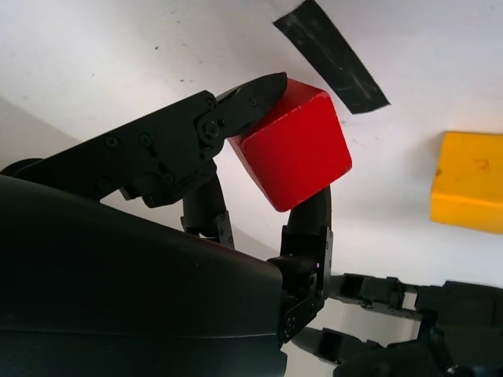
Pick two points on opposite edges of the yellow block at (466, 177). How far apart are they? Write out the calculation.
Actual span: about 5.8 cm
Edges: (466, 133), (466, 227)
Span in the image = 227 - 133 = 94 px
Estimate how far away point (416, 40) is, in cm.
14.8
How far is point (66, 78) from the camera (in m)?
0.386
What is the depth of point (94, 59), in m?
0.304
